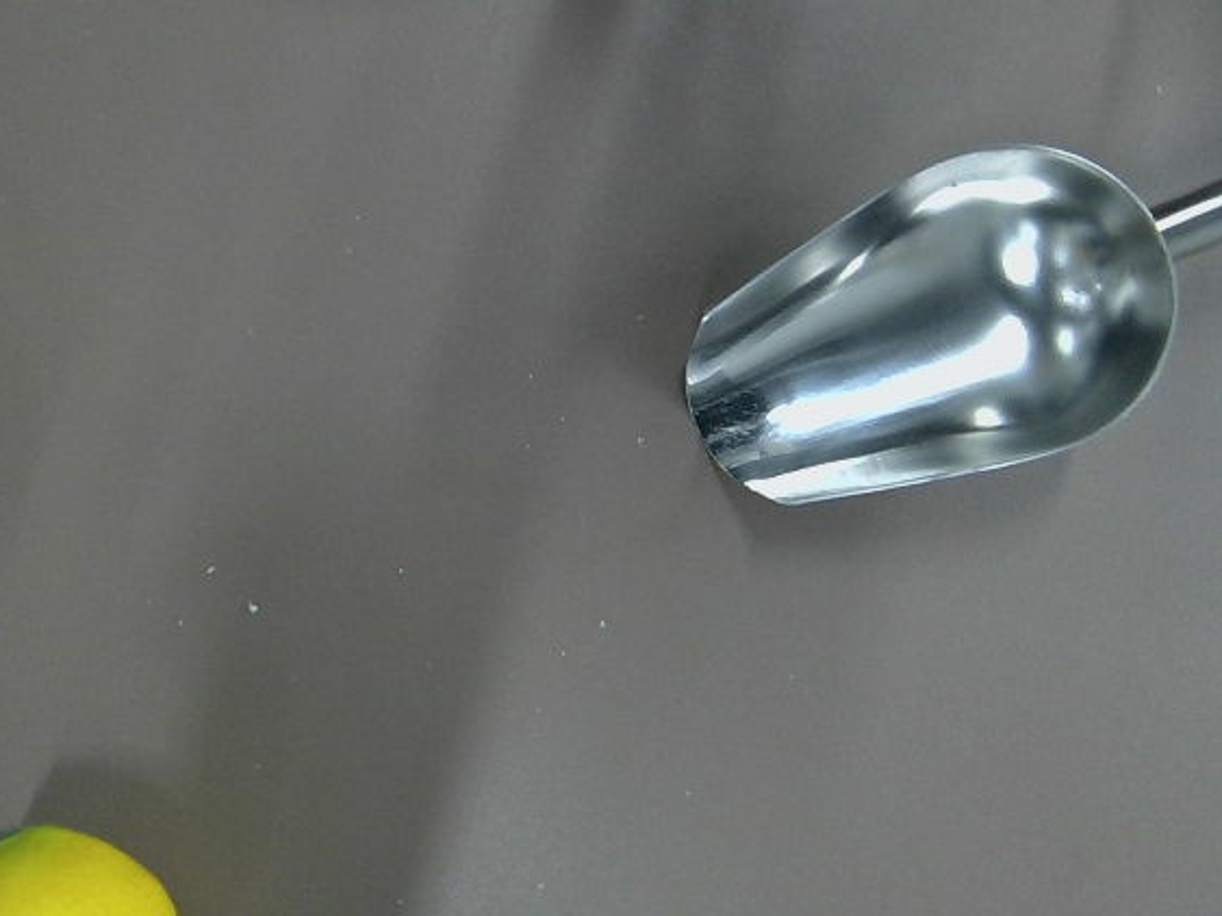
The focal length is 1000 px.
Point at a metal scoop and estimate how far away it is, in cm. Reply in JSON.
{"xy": [979, 317], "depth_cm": 32.4}
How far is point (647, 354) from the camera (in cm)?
34.7
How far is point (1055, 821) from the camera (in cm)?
32.9
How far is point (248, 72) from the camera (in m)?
0.360
